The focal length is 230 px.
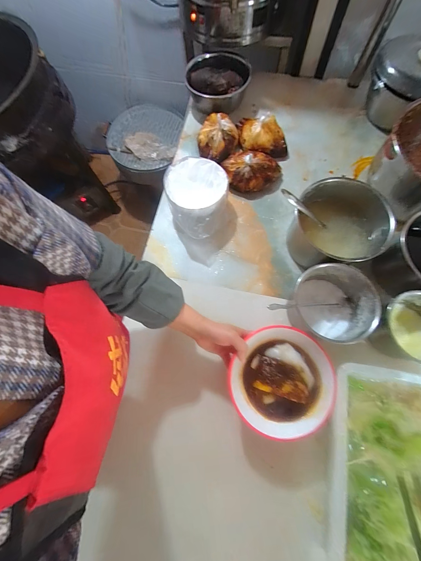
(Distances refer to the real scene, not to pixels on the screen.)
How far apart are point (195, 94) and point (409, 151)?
2.026 feet

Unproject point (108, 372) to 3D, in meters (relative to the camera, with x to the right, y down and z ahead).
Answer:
(-0.120, 0.108, 0.272)

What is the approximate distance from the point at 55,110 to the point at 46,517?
4.749 feet

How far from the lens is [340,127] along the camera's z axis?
2.440 feet

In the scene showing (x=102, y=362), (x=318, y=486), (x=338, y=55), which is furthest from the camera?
(x=338, y=55)

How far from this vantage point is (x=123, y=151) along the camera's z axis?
1.27 metres

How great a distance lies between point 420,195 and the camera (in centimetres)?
56.1

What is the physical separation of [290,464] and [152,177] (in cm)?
130.9

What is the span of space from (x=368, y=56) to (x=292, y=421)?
1.05 metres

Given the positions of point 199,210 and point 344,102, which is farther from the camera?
point 344,102

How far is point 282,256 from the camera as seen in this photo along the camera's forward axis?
1.977 feet

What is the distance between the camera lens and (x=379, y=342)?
0.51 meters

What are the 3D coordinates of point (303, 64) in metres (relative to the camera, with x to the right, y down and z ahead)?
(0.323, -0.749, 0.802)

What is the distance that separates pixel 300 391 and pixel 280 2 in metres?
1.06

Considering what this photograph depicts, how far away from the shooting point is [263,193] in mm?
665

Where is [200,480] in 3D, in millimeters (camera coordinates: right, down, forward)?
(-21, 416, 481)

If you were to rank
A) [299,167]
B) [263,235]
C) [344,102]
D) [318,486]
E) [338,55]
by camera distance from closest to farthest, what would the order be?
1. [318,486]
2. [263,235]
3. [299,167]
4. [344,102]
5. [338,55]

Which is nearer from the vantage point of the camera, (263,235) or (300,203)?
(300,203)

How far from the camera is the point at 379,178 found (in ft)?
1.87

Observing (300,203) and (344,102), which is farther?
(344,102)

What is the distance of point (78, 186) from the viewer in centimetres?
139.8

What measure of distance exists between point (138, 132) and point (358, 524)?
1657mm

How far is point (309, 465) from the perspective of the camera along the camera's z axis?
17.95 inches
